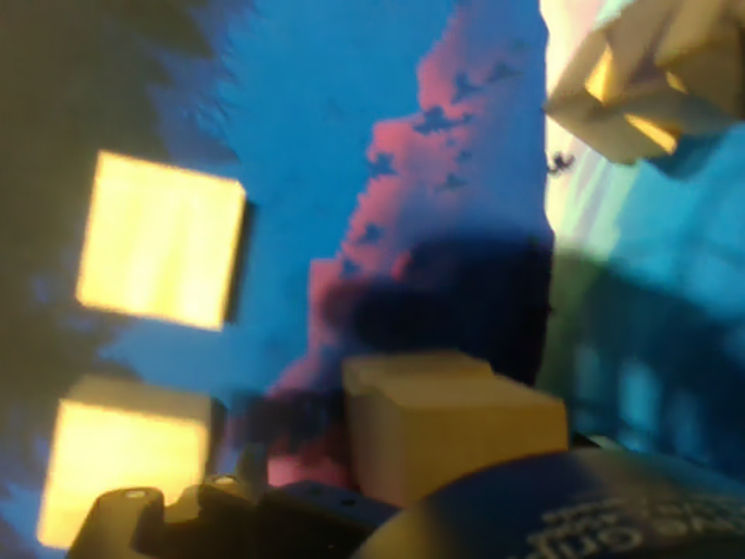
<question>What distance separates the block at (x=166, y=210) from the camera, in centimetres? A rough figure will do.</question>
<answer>Around 29 centimetres.</answer>
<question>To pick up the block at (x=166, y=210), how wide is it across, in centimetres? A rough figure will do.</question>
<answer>Around 6 centimetres across.</answer>
